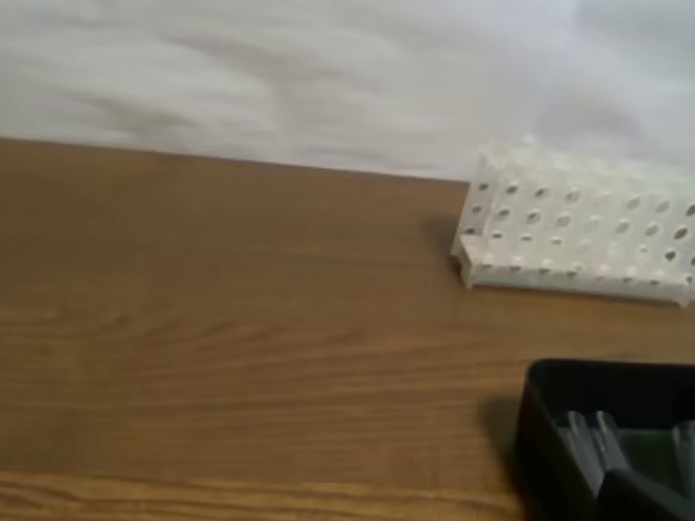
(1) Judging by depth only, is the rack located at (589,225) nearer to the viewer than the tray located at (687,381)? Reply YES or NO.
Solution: NO.
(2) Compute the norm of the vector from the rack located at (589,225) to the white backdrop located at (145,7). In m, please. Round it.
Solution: About 0.40 metres.
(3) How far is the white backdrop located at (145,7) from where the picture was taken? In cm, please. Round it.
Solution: About 54 centimetres.
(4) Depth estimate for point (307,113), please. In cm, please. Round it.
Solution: About 61 centimetres.
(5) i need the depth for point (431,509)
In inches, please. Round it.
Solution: About 12 inches.
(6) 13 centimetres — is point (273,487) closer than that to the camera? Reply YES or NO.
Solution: NO.
